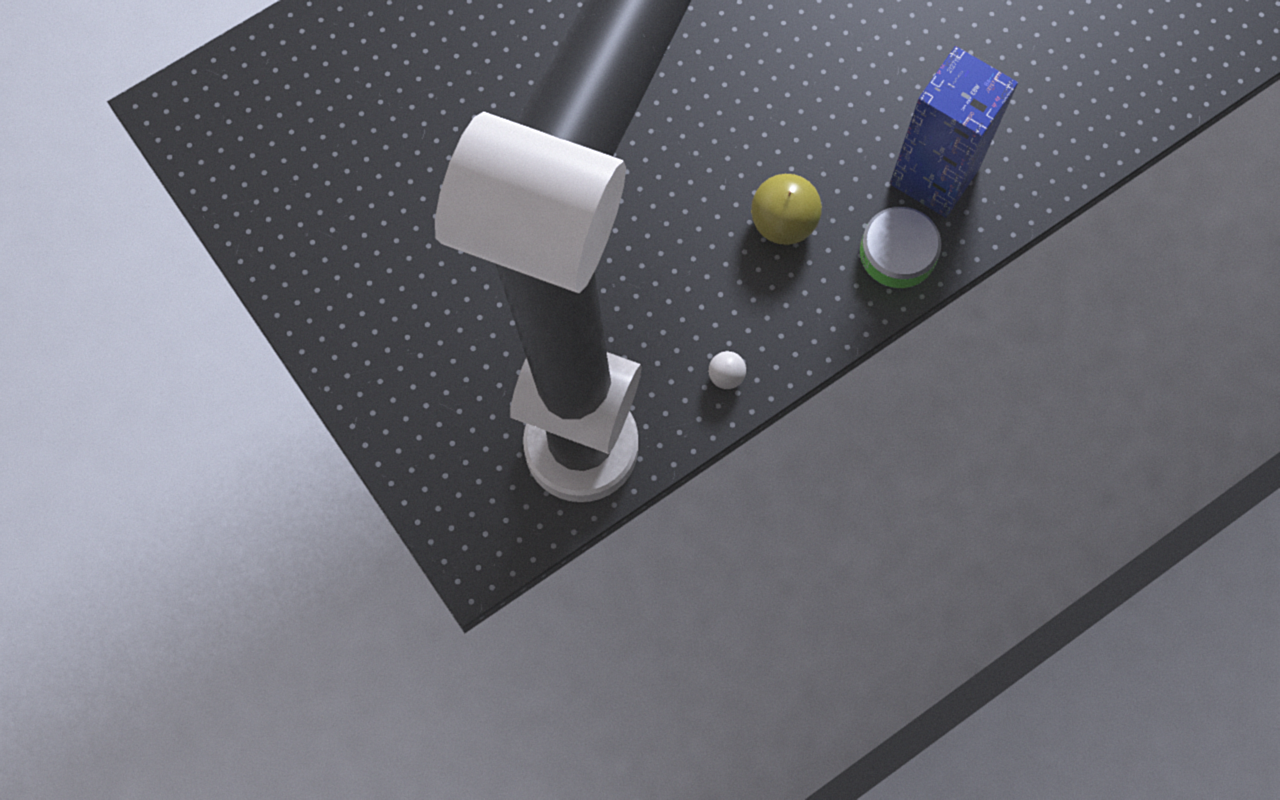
The box at (951, 131) is at a depth of 1.7 metres.
The ball at (727, 370) has a depth from the camera of 1.8 metres.
Judging by eye, the can at (900, 247) is 1.9 metres from the camera.
Along the camera's viewing axis, the surface at (550, 609) is 2.7 metres out.
The distance of the surface at (459, 736) from the ball at (727, 370) is about 1.1 metres.
Seen from the camera, the surface at (627, 420) lies at a depth of 1.8 metres.
